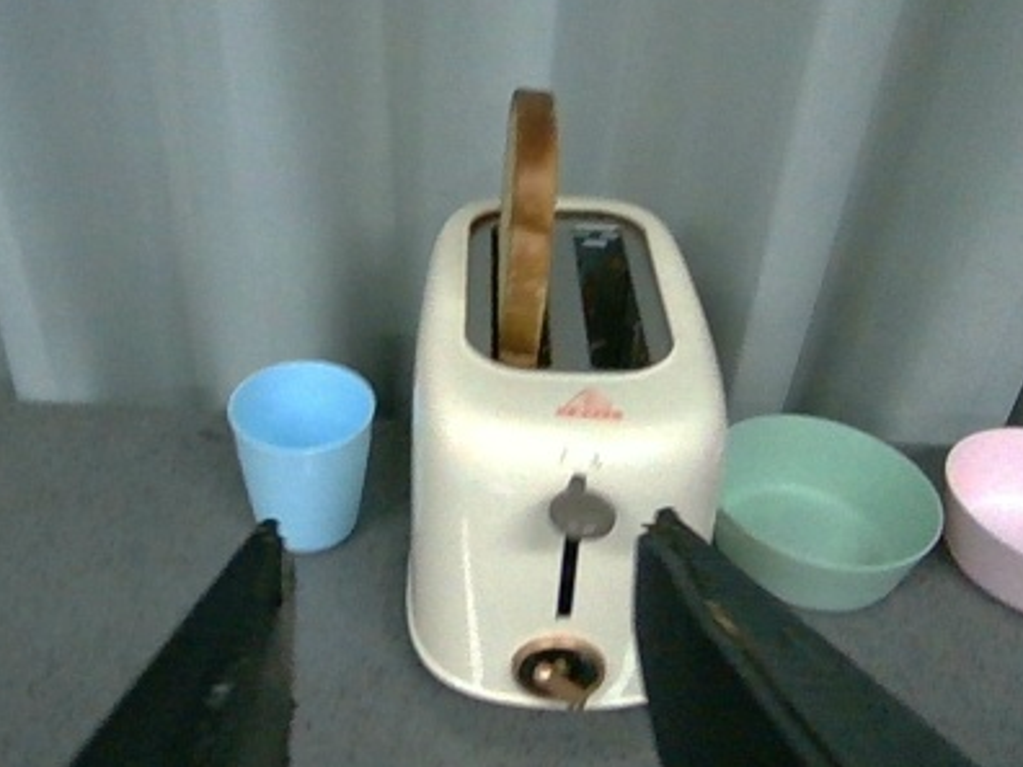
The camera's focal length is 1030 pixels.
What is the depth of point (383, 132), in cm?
60.2
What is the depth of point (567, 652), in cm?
43.2
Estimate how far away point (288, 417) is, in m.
0.57
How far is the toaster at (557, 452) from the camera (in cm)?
40.6
